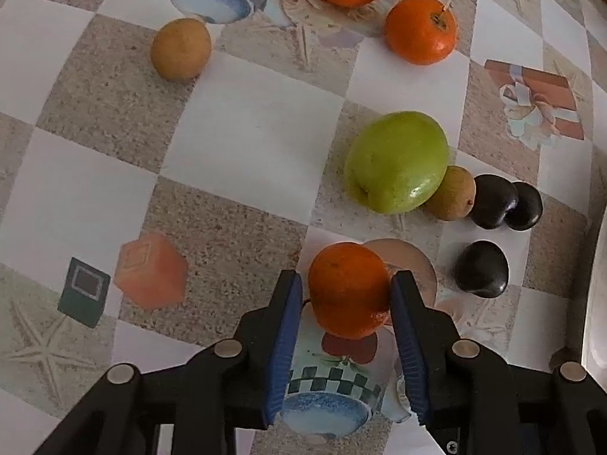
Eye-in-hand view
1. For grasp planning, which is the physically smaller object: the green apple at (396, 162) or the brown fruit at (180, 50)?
the brown fruit
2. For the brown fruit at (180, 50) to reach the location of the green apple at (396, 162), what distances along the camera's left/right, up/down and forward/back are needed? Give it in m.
0.083m right, 0.044m down, 0.011m forward
